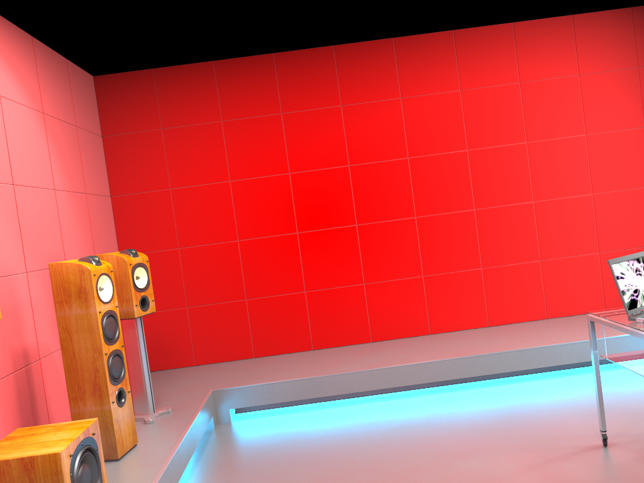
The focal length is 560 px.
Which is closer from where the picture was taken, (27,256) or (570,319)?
(27,256)

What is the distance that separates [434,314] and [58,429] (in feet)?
10.3

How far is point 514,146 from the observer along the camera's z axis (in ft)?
15.3

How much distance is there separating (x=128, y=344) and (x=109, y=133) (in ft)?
6.58

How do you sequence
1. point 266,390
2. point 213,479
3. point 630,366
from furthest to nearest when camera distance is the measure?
point 266,390, point 213,479, point 630,366

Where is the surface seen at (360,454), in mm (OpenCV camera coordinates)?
(213, 1194, 3127)

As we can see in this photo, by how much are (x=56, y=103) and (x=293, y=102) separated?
5.85 ft

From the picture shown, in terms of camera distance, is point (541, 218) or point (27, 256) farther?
point (541, 218)

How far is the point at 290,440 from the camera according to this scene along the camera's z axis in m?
3.46

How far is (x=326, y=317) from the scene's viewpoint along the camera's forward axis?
15.4 ft

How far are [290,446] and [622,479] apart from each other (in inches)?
69.8

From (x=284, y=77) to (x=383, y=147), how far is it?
3.30 feet

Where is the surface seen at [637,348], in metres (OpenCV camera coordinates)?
(2.22, 0.75, 3.93)

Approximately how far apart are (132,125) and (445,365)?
10.3ft

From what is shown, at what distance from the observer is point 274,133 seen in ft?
15.2

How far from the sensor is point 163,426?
3.27 metres

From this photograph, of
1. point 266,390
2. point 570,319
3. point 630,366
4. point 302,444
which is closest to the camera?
point 630,366

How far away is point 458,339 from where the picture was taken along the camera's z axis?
14.5ft

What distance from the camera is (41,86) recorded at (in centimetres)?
363

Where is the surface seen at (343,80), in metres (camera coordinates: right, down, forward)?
(0.18, -1.33, 4.62)

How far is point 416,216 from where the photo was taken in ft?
15.3

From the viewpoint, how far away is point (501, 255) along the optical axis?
4695 millimetres
